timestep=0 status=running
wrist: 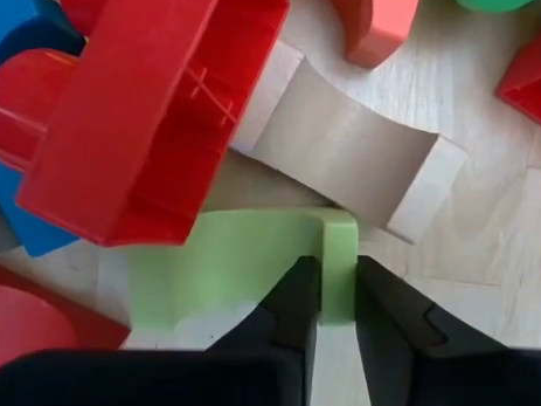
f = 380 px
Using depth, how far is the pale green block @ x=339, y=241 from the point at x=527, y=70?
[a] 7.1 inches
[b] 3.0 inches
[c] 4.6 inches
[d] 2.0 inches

b

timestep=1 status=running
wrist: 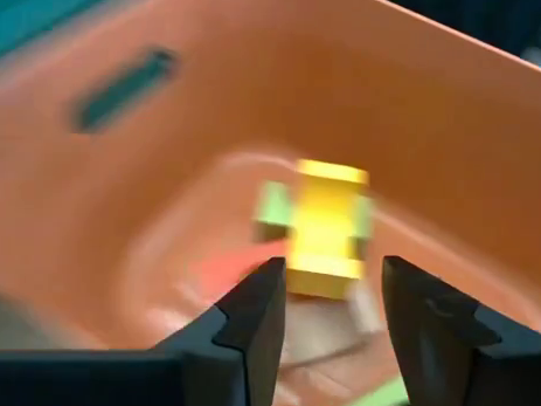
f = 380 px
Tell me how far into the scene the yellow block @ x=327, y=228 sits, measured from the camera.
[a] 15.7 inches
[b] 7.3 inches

b

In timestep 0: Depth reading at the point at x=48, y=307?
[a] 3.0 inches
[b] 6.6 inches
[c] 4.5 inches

c

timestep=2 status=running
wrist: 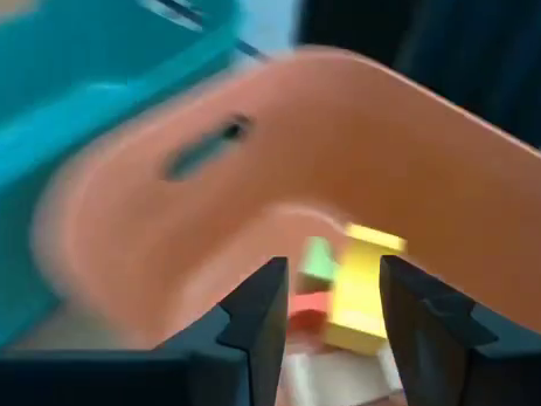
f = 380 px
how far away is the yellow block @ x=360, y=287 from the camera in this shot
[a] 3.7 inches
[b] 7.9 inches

b

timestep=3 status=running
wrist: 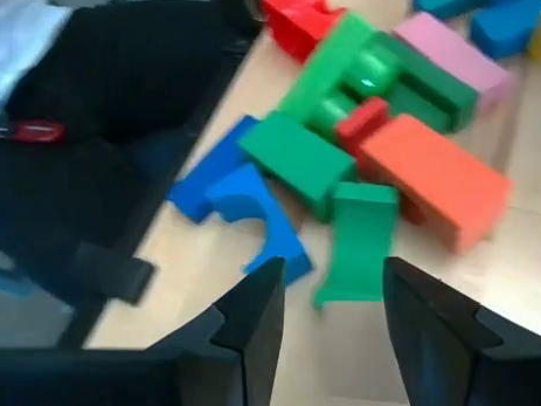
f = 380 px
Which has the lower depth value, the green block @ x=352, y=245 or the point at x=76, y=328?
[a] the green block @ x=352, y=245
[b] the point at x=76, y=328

a

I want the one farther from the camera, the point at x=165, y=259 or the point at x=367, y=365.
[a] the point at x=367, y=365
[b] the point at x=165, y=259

b

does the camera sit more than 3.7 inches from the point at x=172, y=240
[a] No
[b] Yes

b

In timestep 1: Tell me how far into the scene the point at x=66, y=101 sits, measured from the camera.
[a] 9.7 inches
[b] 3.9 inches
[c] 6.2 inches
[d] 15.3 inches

c

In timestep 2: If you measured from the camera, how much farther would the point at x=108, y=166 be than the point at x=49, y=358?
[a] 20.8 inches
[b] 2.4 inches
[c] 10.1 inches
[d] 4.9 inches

d

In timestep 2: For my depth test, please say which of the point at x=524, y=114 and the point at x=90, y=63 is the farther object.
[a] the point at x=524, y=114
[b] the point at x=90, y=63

a

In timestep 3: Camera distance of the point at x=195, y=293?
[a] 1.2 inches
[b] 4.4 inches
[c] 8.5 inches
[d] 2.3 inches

c

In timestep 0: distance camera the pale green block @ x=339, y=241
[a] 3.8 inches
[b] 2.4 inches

a

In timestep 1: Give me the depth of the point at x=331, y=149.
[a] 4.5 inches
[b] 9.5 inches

b

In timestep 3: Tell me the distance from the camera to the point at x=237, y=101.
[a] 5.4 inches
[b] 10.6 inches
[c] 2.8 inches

b

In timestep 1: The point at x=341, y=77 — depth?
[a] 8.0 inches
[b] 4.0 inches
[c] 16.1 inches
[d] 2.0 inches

a

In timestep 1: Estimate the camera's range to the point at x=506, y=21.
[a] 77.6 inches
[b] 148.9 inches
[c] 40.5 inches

c

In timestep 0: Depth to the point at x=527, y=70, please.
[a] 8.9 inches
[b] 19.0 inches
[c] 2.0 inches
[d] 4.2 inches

d

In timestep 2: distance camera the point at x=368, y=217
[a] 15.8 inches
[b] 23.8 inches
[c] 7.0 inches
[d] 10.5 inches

d

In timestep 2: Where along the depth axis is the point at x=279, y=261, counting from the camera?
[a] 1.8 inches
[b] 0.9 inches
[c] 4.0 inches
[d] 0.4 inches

c

